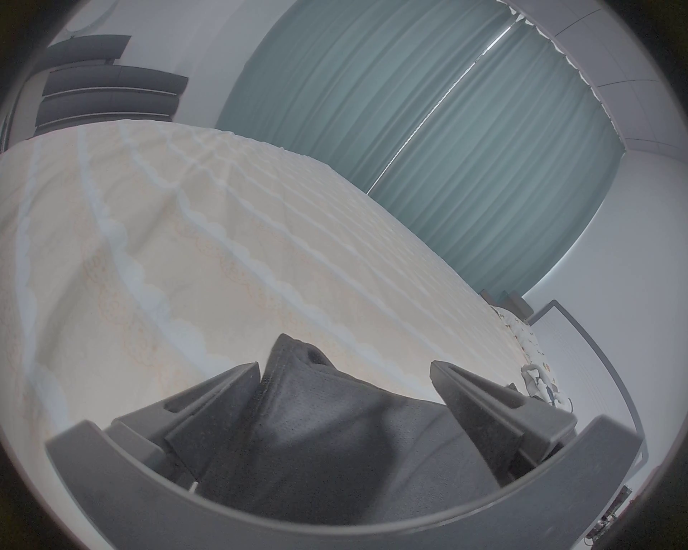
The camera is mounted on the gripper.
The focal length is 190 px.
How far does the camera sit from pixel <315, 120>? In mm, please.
1168 millimetres.
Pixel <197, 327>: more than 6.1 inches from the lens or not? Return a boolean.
False
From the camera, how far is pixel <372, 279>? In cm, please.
25.5 centimetres.
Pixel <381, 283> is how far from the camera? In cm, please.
26.2 centimetres.
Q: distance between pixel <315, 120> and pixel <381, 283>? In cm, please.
153.0 centimetres.
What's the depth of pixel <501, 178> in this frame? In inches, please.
39.6 inches.
